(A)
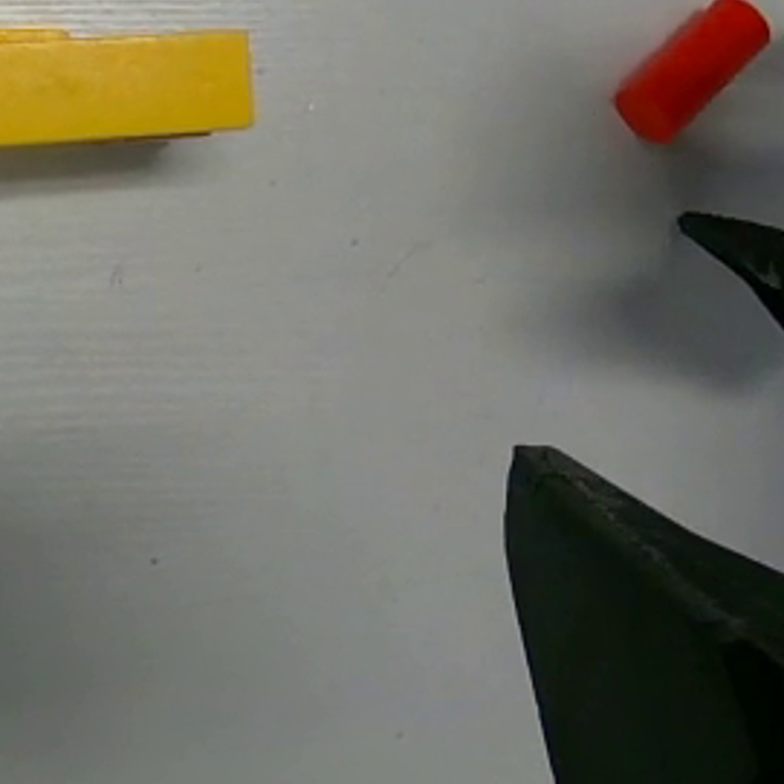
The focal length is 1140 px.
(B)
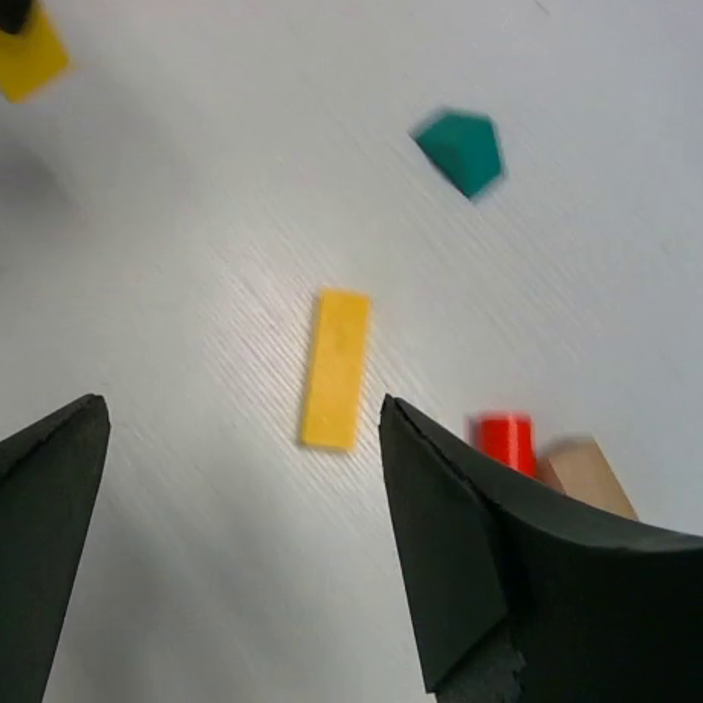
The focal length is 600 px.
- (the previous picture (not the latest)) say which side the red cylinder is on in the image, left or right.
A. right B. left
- A
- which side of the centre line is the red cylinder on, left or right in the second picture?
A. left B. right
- B
